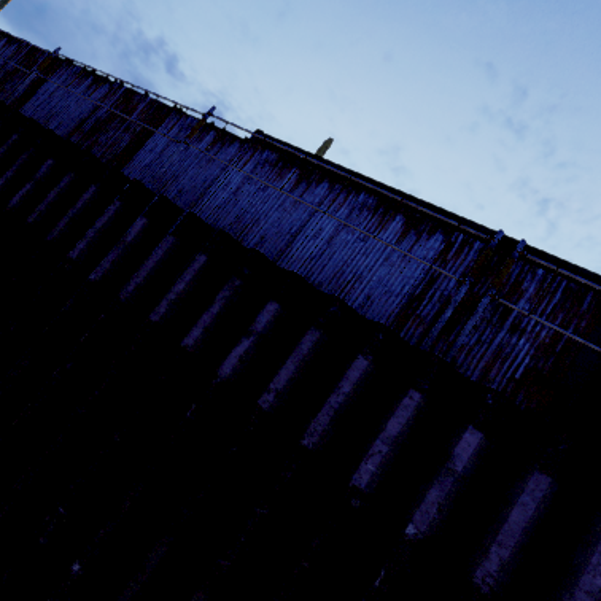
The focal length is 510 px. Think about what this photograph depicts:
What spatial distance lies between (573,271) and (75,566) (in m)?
6.58

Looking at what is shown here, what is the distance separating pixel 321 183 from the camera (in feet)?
27.3

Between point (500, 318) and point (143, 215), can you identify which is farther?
point (500, 318)

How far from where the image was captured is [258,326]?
4.89 meters

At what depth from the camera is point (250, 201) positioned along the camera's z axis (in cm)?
851

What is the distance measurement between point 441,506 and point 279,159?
6.28 m

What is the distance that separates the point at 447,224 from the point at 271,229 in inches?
105

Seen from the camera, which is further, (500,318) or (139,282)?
(500,318)

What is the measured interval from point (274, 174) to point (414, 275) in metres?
3.00

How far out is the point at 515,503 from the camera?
156 inches

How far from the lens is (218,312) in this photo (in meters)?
5.06

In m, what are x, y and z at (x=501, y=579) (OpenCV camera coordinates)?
(1.34, 1.88, 3.84)

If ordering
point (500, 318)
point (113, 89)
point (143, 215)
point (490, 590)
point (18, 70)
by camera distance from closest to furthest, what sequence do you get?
1. point (490, 590)
2. point (143, 215)
3. point (500, 318)
4. point (113, 89)
5. point (18, 70)

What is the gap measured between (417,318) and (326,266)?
1510 mm

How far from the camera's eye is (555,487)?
13.1 ft

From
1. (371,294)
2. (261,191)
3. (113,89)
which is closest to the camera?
(371,294)

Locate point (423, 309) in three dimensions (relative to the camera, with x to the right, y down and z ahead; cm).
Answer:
(165, 9, 720)

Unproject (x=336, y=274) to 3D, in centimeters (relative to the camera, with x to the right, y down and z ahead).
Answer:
(51, -41, 768)

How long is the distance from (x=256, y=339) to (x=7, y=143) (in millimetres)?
5084

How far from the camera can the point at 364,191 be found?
8085 millimetres

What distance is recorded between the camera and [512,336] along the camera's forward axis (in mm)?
6836

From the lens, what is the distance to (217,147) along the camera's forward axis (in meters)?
9.17

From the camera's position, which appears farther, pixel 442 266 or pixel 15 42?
pixel 15 42
